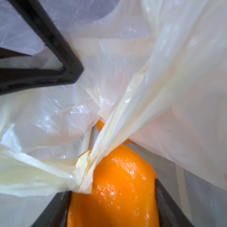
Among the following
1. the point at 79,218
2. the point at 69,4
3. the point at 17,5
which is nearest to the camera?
the point at 17,5

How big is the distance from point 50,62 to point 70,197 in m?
0.076

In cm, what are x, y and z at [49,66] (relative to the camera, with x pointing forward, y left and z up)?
(8.5, 4.1, 2.8)

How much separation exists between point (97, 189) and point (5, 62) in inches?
3.28

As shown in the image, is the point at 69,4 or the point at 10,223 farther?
the point at 69,4

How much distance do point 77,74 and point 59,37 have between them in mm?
26

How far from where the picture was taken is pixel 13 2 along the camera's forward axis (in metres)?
0.047

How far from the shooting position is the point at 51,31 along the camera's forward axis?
6.4 cm

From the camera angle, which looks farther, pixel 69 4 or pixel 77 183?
pixel 69 4

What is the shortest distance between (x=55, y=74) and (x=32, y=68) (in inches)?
0.50

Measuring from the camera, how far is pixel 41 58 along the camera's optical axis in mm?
83

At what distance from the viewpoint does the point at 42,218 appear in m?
0.058

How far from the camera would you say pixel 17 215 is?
6.58 inches

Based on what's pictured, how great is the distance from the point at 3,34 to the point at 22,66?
0.293 metres

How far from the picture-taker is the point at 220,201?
15.7 cm

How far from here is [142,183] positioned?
0.260 feet

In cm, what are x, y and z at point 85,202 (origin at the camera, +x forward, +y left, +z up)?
(7.4, 1.5, -4.5)

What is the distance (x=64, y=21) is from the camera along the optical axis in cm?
26.8

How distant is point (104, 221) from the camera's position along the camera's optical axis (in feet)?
0.233

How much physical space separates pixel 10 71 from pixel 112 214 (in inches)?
3.50

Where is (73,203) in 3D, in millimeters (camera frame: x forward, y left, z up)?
(76, 22, -47)

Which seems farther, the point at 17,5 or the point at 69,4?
the point at 69,4

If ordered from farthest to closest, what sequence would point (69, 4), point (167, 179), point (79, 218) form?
1. point (69, 4)
2. point (167, 179)
3. point (79, 218)
